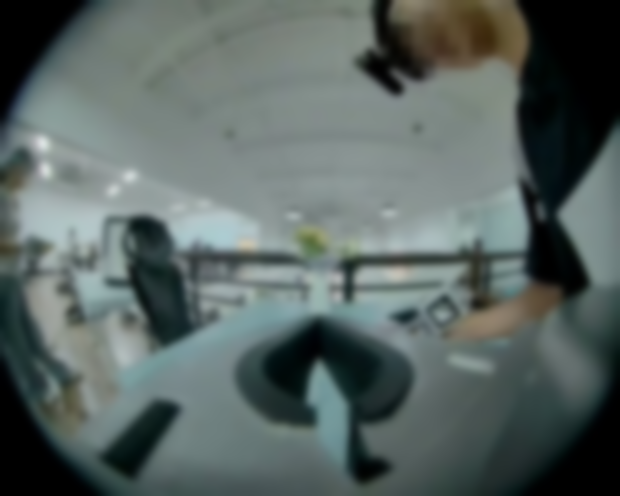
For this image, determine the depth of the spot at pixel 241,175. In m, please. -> Roughly 3.73 m.
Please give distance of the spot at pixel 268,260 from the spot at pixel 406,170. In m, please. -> Somewhere around 4.72 m.
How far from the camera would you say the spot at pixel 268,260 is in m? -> Roughly 1.05 m from the viewpoint.
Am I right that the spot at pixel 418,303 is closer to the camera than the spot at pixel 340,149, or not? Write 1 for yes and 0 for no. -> 1
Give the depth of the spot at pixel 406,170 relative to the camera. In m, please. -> 3.70 m, roughly.
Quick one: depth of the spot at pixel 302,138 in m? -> The depth is 2.96 m.
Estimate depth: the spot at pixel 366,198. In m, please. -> It's about 5.33 m away.
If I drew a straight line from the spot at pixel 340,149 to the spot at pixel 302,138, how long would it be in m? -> Estimated: 0.99 m.
